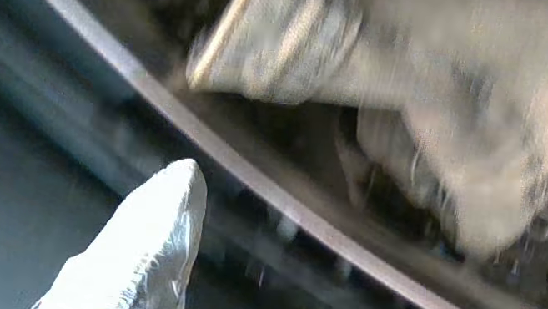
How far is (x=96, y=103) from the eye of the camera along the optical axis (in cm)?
15.6

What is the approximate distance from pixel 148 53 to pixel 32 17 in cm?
2.8

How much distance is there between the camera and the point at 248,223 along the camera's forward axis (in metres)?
0.168

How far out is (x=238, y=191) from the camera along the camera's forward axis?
16.7 cm

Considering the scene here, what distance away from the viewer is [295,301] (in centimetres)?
17.0

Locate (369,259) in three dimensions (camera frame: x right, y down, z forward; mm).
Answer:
(31, 34, 171)

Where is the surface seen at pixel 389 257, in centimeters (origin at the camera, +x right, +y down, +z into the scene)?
(3.8, 3.4, 17.4)

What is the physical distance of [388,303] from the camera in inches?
6.56

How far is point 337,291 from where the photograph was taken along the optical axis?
16.9cm

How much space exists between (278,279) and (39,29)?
0.094 m

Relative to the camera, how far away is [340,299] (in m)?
0.169

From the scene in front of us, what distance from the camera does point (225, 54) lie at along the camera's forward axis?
0.145m

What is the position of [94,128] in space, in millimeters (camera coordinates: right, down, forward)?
(-47, -7, 155)

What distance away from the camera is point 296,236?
17.0 centimetres
